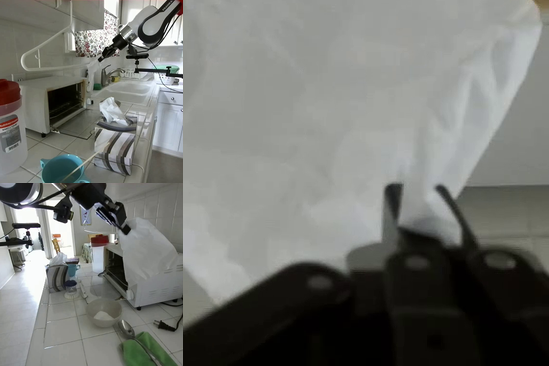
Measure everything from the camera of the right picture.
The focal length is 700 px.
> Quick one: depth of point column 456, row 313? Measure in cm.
It's 10.7 centimeters away.
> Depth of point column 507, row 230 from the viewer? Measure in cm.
Around 51.5 centimeters.
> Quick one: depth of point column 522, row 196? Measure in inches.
Approximately 20.6 inches.
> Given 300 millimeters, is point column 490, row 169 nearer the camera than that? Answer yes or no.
no
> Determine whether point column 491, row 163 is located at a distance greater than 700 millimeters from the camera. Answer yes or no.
no
